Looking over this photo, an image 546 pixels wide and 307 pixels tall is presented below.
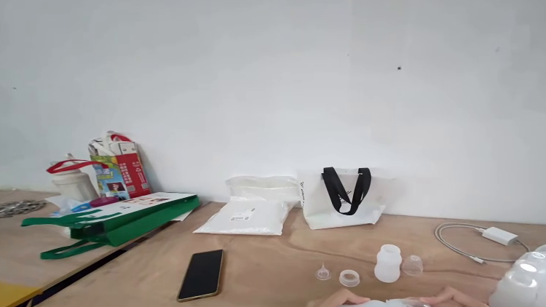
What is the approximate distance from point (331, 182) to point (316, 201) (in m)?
0.122

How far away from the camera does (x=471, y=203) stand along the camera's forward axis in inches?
25.12

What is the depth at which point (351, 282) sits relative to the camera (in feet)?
1.399

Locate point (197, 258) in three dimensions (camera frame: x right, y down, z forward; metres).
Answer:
(-0.191, 0.354, 0.580)

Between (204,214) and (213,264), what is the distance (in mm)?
345

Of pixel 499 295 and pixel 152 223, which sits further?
pixel 152 223

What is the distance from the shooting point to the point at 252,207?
2.585ft

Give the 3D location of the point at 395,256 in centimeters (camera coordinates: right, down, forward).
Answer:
(25.3, 28.1, 41.5)

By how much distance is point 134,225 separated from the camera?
0.745 meters

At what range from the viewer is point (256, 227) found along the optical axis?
668 mm

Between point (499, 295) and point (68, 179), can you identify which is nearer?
point (499, 295)

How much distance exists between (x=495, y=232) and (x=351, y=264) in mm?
443

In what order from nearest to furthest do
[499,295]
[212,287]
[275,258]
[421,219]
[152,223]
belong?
1. [499,295]
2. [212,287]
3. [275,258]
4. [421,219]
5. [152,223]

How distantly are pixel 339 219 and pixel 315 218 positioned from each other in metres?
0.073

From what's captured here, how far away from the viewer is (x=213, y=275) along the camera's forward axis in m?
0.513

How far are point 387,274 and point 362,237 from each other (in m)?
0.192

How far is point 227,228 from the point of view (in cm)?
69.8

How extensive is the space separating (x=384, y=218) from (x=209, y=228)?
568 millimetres

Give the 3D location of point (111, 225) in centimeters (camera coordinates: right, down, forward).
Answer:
(-44.1, 26.6, 68.8)

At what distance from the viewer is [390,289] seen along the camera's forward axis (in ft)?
1.296

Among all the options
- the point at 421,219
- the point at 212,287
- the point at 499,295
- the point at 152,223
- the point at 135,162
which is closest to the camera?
the point at 499,295

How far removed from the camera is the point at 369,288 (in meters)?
0.407

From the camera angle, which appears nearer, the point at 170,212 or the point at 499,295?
the point at 499,295
